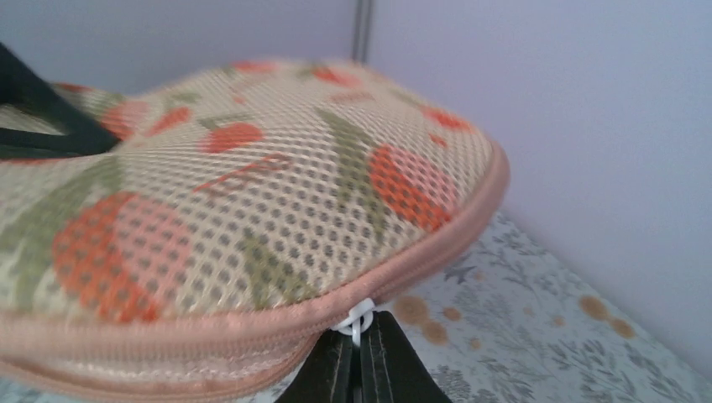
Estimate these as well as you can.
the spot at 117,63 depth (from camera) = 56.9 cm.
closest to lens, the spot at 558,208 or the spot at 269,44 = The spot at 558,208.
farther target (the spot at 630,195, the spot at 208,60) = The spot at 208,60.
